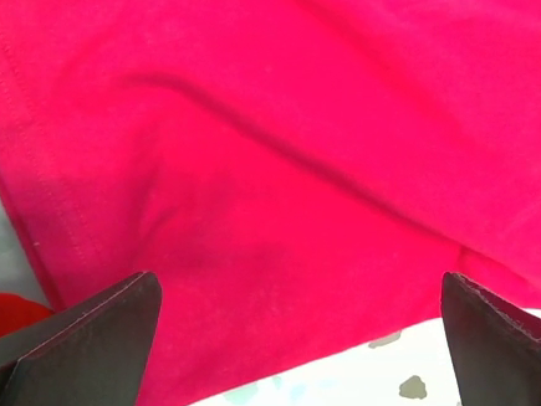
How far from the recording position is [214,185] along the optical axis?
0.229 meters

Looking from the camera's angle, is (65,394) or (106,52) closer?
(65,394)

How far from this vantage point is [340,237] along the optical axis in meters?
0.245

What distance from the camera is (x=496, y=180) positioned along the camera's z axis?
25.5 cm

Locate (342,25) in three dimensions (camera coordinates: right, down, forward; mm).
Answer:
(35, -85, 228)

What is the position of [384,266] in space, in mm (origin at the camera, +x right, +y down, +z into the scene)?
(61, 34, 252)

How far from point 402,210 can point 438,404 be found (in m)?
0.121

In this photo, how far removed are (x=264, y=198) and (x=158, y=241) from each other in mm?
52

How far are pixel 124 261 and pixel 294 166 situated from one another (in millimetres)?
88

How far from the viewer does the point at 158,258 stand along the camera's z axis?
22.7cm

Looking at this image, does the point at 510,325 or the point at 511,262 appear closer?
the point at 510,325

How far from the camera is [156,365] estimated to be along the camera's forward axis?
9.22 inches

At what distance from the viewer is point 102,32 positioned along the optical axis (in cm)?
21.2

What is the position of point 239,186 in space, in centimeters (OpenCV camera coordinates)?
(-1.4, -0.8, 23.2)

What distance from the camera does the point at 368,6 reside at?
0.747 feet

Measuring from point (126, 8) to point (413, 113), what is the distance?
0.141 metres

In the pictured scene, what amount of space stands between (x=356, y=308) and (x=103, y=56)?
6.68 inches

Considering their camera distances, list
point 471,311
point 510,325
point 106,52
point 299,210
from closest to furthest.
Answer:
point 510,325 → point 471,311 → point 106,52 → point 299,210

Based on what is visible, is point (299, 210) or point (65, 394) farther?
point (299, 210)

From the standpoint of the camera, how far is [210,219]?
23.1 cm

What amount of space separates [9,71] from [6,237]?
0.226ft

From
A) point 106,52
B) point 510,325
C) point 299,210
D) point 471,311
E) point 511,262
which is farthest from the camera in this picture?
point 511,262

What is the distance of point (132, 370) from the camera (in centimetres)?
13.0
